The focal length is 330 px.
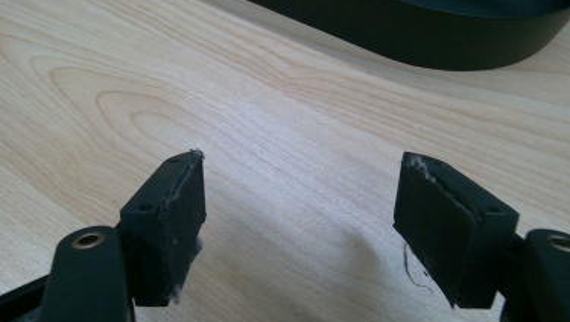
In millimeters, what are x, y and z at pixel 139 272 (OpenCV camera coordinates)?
(-30, 23, 67)

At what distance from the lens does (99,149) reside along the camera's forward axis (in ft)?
0.431

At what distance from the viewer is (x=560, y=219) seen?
0.126 metres

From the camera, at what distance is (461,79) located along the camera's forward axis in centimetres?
16.0

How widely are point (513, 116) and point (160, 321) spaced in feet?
0.540

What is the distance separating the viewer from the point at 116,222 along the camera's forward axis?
0.117 meters

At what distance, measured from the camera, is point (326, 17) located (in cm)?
16.6

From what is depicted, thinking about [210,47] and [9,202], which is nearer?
[9,202]

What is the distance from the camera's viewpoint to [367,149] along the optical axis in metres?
0.137

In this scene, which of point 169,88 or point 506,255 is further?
point 169,88

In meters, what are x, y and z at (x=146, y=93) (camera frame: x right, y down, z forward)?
(-0.063, -0.031, 0.147)

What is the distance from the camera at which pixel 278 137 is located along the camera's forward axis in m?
0.139

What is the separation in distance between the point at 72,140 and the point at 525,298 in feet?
0.505

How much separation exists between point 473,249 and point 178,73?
137 millimetres

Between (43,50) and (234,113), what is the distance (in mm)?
104

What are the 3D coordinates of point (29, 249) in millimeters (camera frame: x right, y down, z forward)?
(-88, 31, 110)

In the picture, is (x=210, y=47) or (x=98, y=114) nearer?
(x=98, y=114)

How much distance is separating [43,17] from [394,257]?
0.206m

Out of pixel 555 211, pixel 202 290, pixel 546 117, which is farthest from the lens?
pixel 546 117

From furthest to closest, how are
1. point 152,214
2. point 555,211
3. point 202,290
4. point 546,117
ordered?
point 546,117
point 555,211
point 202,290
point 152,214

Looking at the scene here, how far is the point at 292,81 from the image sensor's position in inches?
6.08

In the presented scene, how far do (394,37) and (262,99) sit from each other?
6.8 cm

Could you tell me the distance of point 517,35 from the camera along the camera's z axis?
150mm
